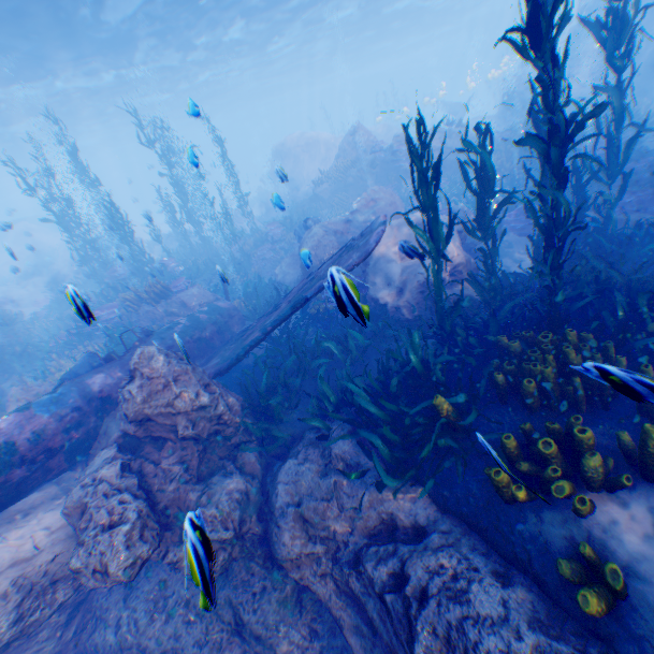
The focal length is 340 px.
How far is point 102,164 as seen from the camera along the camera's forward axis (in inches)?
2613

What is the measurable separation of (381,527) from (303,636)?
93.7 inches

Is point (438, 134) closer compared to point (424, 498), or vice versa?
point (424, 498)

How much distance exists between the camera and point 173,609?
5731 millimetres

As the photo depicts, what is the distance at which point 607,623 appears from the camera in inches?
111

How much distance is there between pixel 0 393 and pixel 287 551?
1307 cm

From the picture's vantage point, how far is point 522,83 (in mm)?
23320

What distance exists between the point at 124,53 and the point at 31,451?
26.6m

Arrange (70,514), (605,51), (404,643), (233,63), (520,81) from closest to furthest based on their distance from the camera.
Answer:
(404,643) < (70,514) < (605,51) < (520,81) < (233,63)

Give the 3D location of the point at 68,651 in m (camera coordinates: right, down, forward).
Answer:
(-4.40, 5.52, 5.98)

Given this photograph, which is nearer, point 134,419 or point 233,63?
point 134,419

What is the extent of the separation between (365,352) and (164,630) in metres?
5.85

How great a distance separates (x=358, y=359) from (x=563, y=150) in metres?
4.89

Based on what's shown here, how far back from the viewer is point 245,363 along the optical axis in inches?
353

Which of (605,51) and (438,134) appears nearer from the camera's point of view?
(605,51)

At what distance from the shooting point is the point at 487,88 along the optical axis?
54.9 meters

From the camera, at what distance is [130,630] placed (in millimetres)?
5721

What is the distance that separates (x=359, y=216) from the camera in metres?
12.4

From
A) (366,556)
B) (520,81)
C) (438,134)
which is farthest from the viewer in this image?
(520,81)

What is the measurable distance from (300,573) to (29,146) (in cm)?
4945

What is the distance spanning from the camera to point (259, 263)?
695 inches

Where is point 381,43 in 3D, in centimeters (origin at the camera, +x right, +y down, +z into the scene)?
(695, -3584, 4294)

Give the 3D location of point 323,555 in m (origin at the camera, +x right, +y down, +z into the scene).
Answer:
(-0.04, 3.08, 4.67)
